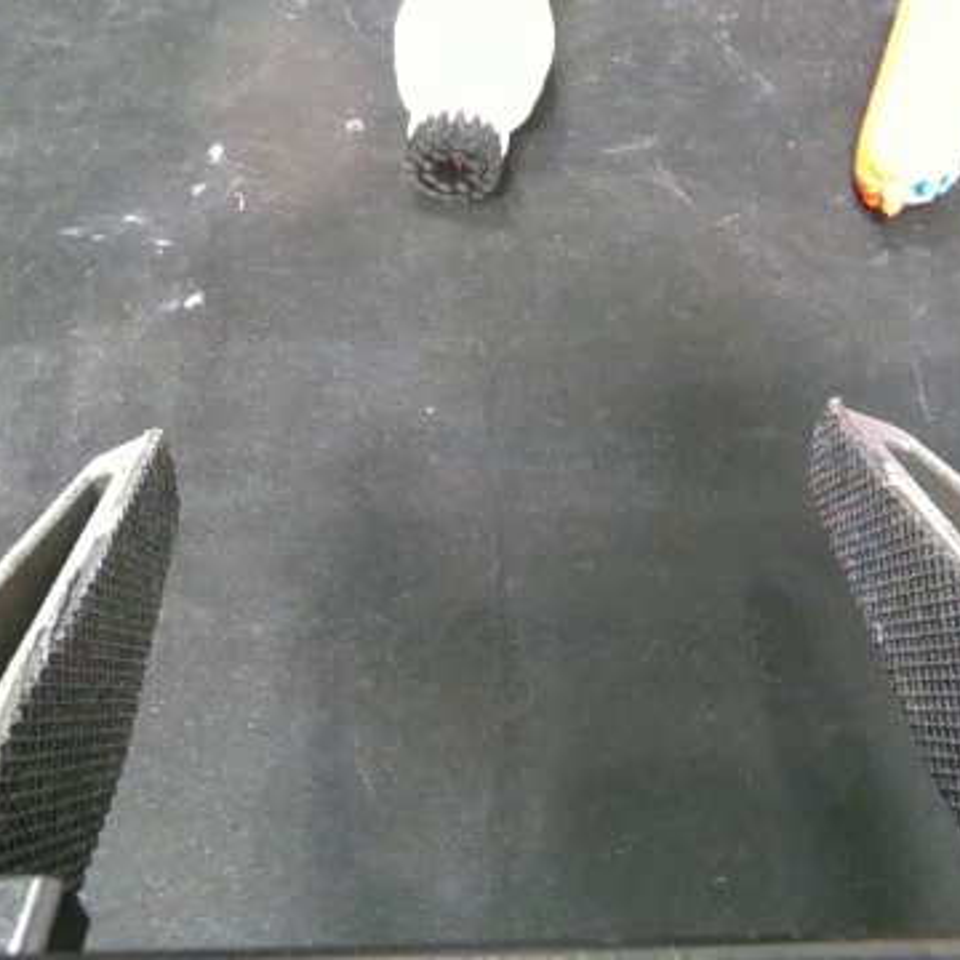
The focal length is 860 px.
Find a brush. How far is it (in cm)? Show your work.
Position in the image: (470, 78)
Opposite edges: (401, 101), (537, 101)
Size in pixels = 537 - 401 = 136 px
Real size ≈ 3.7 cm
Distance = focal length * real size / size in pixels = 860 * 3.7 / 136 = 23.4 cm
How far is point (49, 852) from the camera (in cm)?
8.1
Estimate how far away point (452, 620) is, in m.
0.194
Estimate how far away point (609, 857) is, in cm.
17.5
